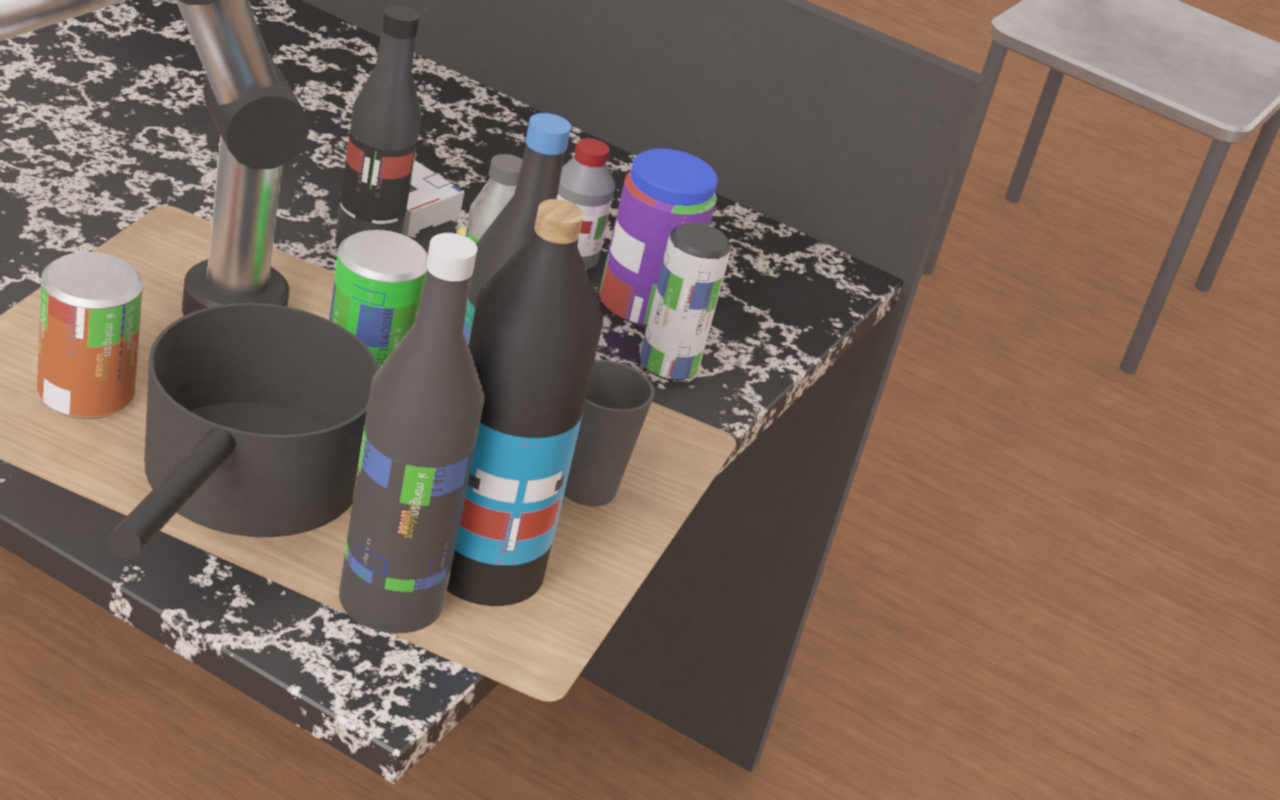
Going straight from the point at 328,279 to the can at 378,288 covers nineteen centimetres.
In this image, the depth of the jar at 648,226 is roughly one hundred seventy-seven centimetres.
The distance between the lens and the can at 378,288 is one hundred sixty-one centimetres.
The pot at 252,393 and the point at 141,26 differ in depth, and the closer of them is the pot at 252,393.
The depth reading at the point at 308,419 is one hundred sixty-one centimetres.
